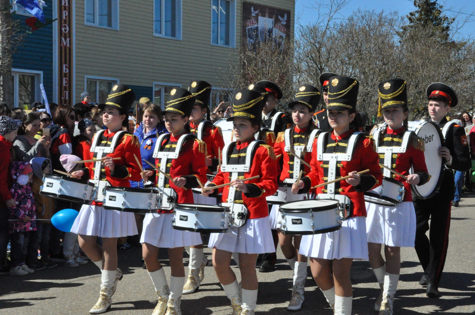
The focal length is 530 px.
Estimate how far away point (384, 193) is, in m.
4.871
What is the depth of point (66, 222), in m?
6.461
